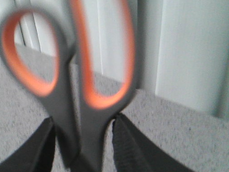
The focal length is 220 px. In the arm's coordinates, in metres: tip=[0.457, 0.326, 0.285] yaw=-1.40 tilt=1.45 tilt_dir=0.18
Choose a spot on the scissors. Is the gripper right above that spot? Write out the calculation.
Scissors: at (67, 104)
Where the gripper would land: (86, 132)
Error right in the image ≈ -0.007 m
Error up in the image ≈ -0.002 m
Image right, in the arm's axes = (cos(yaw), sin(yaw)) = (cos(-1.40), sin(-1.40)) = (0.170, -0.985)
Image up, in the arm's axes = (-sin(yaw), cos(yaw)) = (0.985, 0.170)
Move = error right × image right + error up × image up = -0.007 × (0.170, -0.985) + (-0.002) × (0.985, 0.170) = (-0.003, 0.007) m
New position = tip + move = (0.457, 0.326) + (-0.003, 0.007) = (0.454, 0.333) m
Distance to move = √((-0.003)² + 0.007²) = 0.008 m
Lined up (within 0.02 m)? 0.008 < 0.02, so yes
